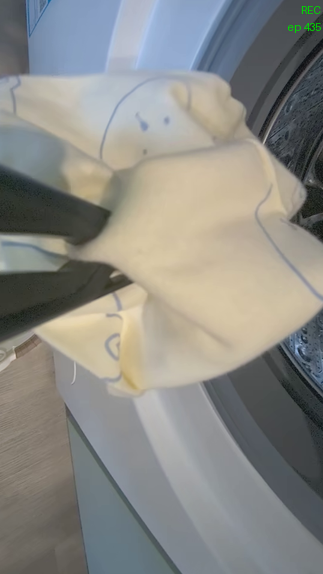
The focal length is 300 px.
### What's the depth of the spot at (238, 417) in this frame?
20.0 centimeters

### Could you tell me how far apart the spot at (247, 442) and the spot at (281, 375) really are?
5.4 centimeters

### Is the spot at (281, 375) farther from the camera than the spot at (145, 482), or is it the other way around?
the spot at (145, 482)

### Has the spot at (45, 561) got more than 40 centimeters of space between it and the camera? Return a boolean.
true

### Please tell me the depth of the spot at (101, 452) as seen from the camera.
38.3 centimeters

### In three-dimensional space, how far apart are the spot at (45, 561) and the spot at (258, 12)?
91.5 centimeters

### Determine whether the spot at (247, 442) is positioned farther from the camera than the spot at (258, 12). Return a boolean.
true

